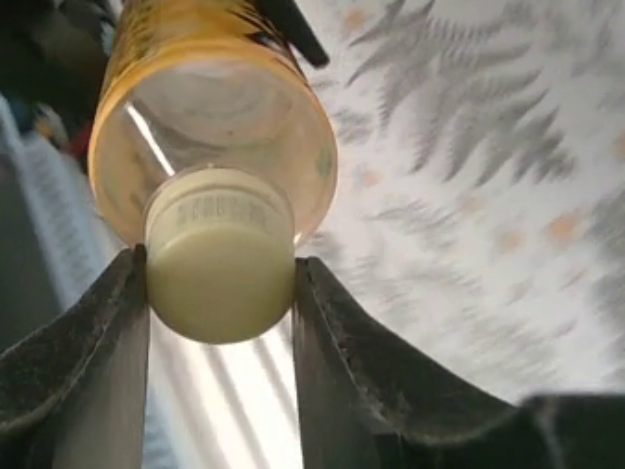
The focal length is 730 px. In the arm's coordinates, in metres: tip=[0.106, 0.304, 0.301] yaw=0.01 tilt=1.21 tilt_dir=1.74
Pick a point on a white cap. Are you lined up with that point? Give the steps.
White cap: at (219, 230)
Going straight down, the gripper lands at: (225, 266)
Offset right in the image ≈ 0.005 m
Offset up in the image ≈ 0.004 m
Image right, in the arm's axes = (cos(yaw), sin(yaw)) = (cos(0.01), sin(0.01)) = (1.000, 0.010)
Image up, in the arm's axes = (-sin(yaw), cos(yaw)) = (-0.010, 1.000)
Move = offset right × image right + offset up × image up = 0.005 × (1.000, 0.010) + 0.004 × (-0.010, 1.000) = (0.005, 0.004) m
New position = tip + move = (0.106, 0.304) + (0.005, 0.004) = (0.111, 0.308) m
Length of the move = √(0.005² + 0.004²) = 0.006 m
Lined up (within 0.02 m)? 0.006 < 0.02, so yes
